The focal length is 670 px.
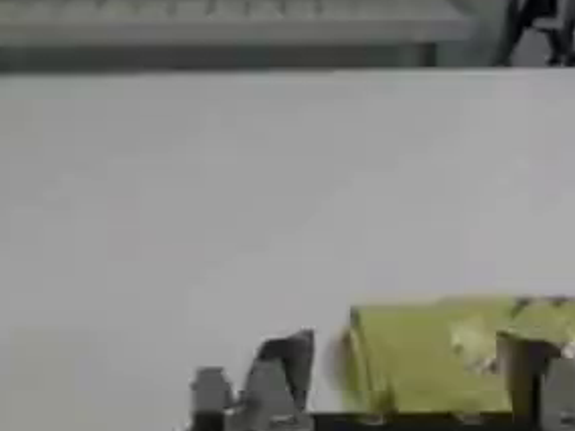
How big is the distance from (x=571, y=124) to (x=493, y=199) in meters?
0.151

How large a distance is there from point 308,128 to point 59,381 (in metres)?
0.275

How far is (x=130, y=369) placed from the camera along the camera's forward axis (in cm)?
28.3

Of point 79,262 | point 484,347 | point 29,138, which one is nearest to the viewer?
point 484,347

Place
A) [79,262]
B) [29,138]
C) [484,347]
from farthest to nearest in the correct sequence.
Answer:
[29,138], [79,262], [484,347]

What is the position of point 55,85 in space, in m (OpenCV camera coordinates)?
(-0.191, -0.109, 0.579)

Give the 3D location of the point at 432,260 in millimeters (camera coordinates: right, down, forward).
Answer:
(76, 23, 344)

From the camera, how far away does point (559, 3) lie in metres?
1.142

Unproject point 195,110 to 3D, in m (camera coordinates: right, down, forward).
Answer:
(-0.070, -0.082, 0.530)

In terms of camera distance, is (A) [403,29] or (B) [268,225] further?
(A) [403,29]

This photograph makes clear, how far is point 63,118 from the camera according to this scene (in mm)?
519

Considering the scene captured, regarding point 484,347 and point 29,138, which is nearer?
point 484,347

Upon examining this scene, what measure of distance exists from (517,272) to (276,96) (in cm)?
28.5

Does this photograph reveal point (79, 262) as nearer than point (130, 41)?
Yes

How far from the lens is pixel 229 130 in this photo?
49.4cm

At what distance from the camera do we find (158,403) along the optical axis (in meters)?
0.265

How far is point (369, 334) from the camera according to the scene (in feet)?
0.936

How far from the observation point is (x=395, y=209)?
392 millimetres

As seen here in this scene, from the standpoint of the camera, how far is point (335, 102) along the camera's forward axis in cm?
53.9

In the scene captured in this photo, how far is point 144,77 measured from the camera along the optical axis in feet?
1.948

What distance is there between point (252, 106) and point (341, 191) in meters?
0.157

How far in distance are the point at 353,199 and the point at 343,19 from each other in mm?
678

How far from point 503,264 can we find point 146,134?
0.274m
